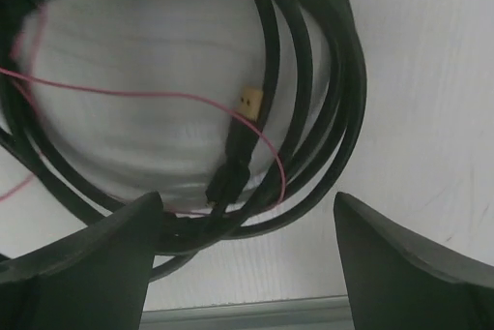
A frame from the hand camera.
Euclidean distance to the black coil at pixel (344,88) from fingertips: 6.0 centimetres
